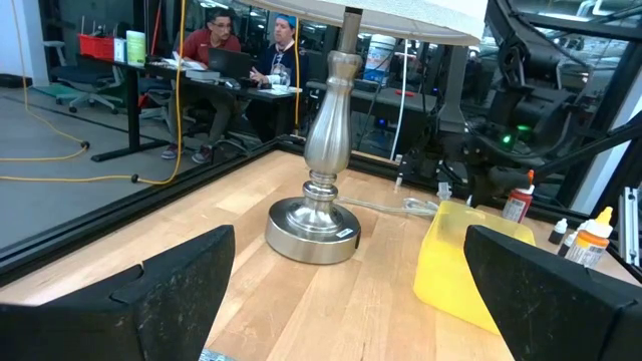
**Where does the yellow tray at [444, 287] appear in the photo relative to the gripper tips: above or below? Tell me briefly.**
In the photo, the yellow tray at [444, 287] is below the gripper tips.

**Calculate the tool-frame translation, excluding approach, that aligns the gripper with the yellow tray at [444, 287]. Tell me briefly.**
You'd move 0.125 meters to the right and 0.178 meters down.

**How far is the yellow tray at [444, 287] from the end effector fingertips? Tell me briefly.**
0.299 meters from the fingertips.

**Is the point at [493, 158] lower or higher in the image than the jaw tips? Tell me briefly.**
In the image, the point at [493, 158] appears higher than the jaw tips.

